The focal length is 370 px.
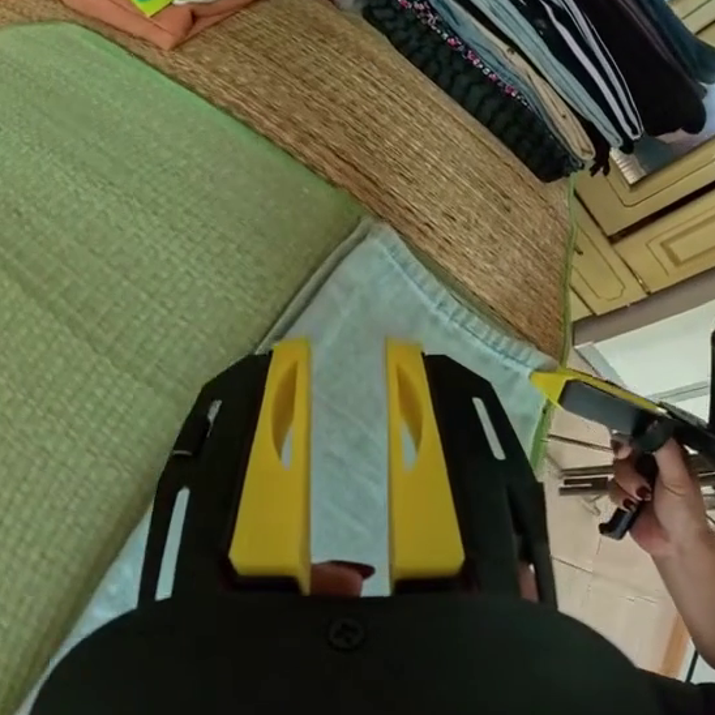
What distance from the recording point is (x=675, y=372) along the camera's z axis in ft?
6.218

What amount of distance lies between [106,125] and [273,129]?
0.220 metres

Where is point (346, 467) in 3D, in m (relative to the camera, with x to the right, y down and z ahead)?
(-0.010, 0.107, 0.346)

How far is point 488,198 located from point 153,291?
1.876 feet

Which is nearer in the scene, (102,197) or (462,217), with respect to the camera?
(102,197)

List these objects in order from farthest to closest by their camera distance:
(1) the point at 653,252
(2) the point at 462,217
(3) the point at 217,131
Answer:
(1) the point at 653,252
(2) the point at 462,217
(3) the point at 217,131

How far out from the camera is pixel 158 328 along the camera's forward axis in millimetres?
312

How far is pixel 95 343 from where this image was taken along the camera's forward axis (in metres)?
0.281

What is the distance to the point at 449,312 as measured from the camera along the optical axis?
1.425 feet

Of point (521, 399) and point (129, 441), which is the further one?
point (521, 399)

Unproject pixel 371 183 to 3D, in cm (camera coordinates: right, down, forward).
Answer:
(2.0, -24.6, 48.7)

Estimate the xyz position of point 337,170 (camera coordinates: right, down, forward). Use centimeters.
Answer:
(-2.6, -25.6, 46.5)

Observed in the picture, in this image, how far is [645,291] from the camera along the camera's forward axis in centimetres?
163.4

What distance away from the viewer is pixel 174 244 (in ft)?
1.106

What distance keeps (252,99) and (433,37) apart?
47.3cm

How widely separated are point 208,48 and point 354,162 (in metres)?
0.309

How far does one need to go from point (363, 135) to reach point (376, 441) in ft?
1.487

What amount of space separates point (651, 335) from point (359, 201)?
2138mm

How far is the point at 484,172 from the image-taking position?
24.98 inches

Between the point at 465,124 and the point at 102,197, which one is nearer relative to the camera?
the point at 102,197

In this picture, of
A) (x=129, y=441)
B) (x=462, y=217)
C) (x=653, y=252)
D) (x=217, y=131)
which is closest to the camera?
(x=129, y=441)

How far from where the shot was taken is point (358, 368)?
0.376 m

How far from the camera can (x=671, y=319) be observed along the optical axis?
61.55 inches
